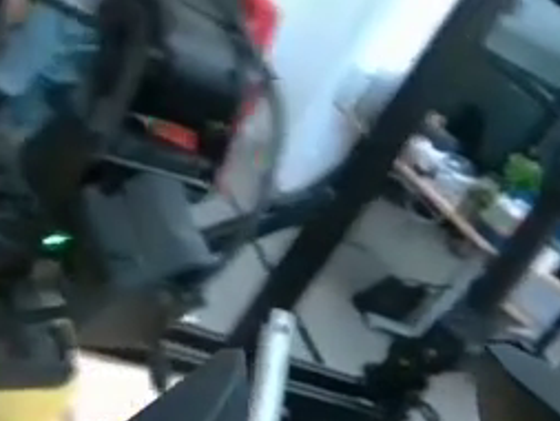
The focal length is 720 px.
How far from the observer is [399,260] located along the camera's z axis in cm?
401.2

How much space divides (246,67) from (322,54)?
3.940 metres

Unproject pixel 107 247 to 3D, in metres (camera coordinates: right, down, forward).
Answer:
(-0.078, 0.017, 0.326)

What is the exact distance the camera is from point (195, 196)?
35.8 cm

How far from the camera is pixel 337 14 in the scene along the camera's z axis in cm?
413.5

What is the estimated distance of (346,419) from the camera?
81.0 cm

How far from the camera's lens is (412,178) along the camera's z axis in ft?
12.208

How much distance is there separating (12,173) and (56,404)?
0.632 feet

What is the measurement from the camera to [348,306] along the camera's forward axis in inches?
140.96

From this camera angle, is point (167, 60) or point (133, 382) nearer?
point (167, 60)

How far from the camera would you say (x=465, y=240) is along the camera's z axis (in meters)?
3.365

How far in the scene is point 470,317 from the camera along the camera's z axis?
80.7cm

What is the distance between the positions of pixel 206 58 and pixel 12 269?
152mm

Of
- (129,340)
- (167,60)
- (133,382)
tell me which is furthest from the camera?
(133,382)

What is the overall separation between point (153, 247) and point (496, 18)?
42.3 cm

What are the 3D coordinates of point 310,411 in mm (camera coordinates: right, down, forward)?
(34, 222, 782)

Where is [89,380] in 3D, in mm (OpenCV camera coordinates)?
(-160, 143, 597)

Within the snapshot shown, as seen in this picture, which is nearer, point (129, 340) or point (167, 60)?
point (167, 60)

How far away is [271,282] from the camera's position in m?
0.697

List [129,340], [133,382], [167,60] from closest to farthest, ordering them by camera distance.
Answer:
[167,60]
[129,340]
[133,382]

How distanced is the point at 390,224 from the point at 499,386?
420.7 centimetres

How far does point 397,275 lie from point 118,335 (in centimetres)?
360.1
